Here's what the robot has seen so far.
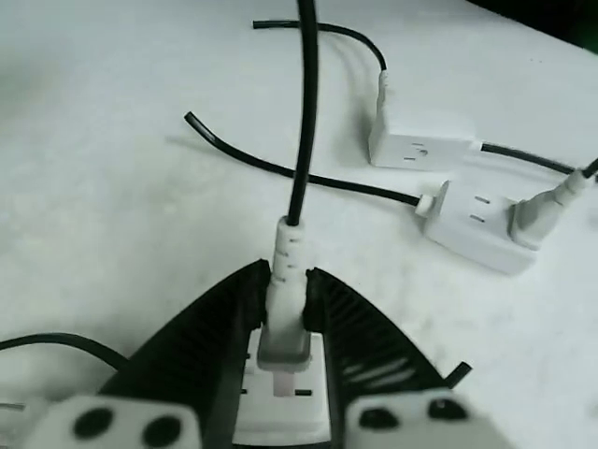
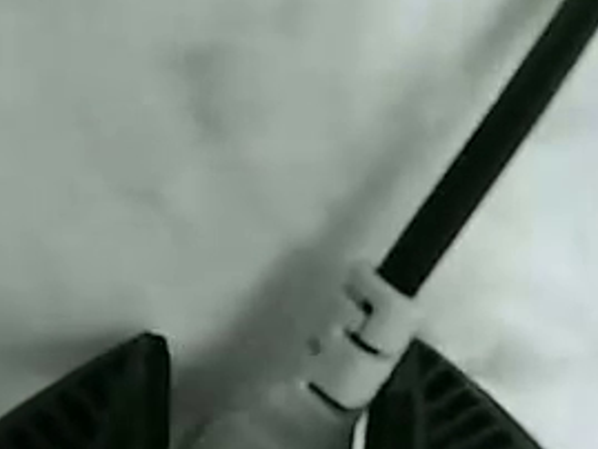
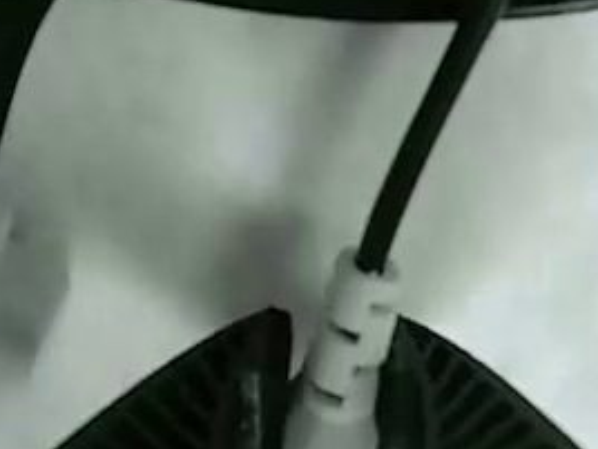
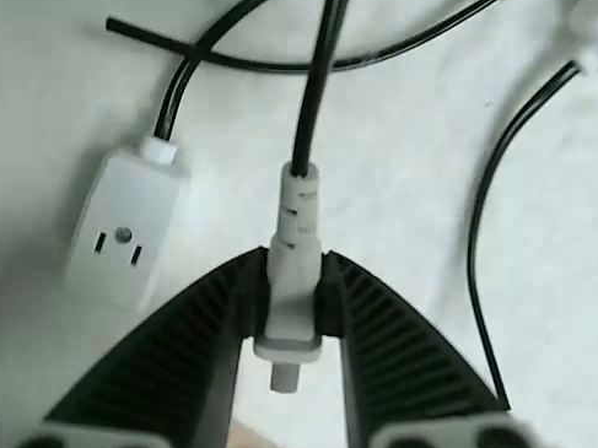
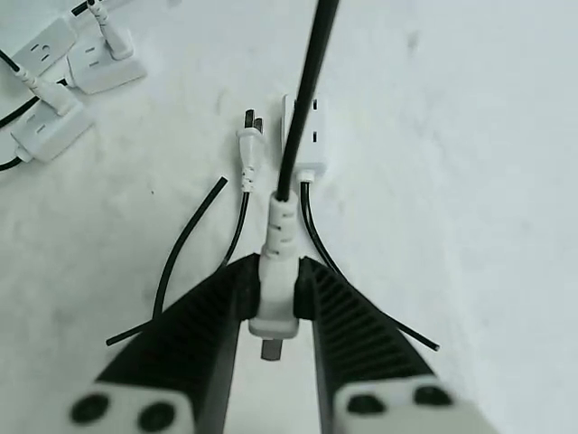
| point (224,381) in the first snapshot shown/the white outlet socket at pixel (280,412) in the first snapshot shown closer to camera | point (224,381) in the first snapshot shown |
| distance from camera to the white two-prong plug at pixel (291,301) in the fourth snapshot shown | 13 cm |
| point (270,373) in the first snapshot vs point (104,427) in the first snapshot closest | point (104,427) in the first snapshot |
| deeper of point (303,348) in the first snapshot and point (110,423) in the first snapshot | point (303,348) in the first snapshot |
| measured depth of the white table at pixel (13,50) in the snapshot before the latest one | 18 cm |
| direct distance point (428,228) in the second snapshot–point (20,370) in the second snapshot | 5 cm |
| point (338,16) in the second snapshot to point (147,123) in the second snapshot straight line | 2 cm |
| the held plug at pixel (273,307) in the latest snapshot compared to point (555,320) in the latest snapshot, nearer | the held plug at pixel (273,307) in the latest snapshot |
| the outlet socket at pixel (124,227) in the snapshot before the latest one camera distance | 18 cm |
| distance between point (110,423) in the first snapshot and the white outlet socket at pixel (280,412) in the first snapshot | 10 cm |
